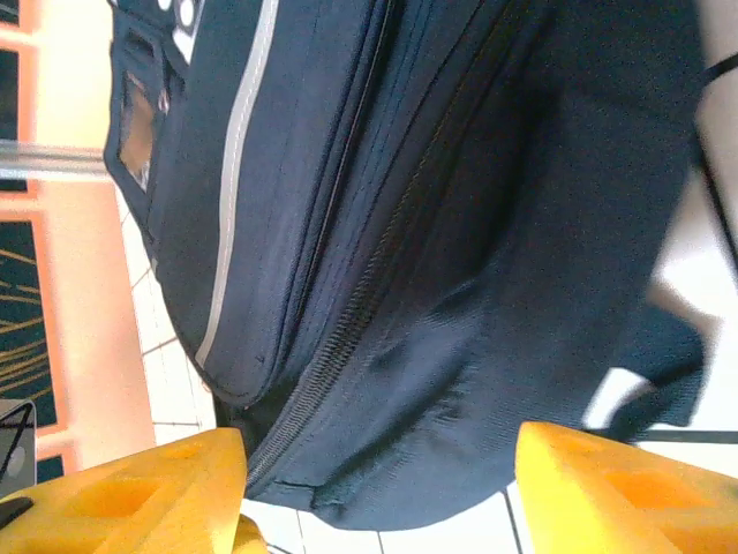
How far away from the viewer does the surface at column 78, row 509 sit? Reply in plain English. Depth: 6.5cm.
If I'm looking through this camera, how far away is the surface at column 648, row 152? Reply in plain English. Somewhere near 12.2cm.
quick check: the surface at column 648, row 97 or the surface at column 77, row 244 closer to cam? Reply in plain English. It's the surface at column 648, row 97.
What's the depth of the surface at column 587, row 50 in this frame? Reply in plain English. 12.3cm from the camera.
If you stretched a string from the surface at column 78, row 509 straight to the surface at column 59, row 130, how long would it be? Reply in plain English. Straight line: 75.5cm.
Roughly how far is the surface at column 77, row 244 from the surface at column 587, row 50 in the actual scene? Reply in plain English. roughly 77.6cm
